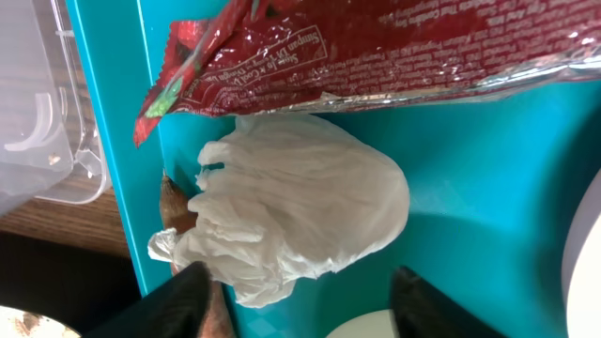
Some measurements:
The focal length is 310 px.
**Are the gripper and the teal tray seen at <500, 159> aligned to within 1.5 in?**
no

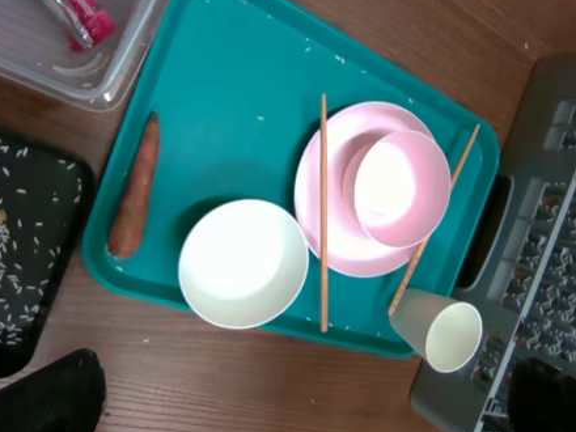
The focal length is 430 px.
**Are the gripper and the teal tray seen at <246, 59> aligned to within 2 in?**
no

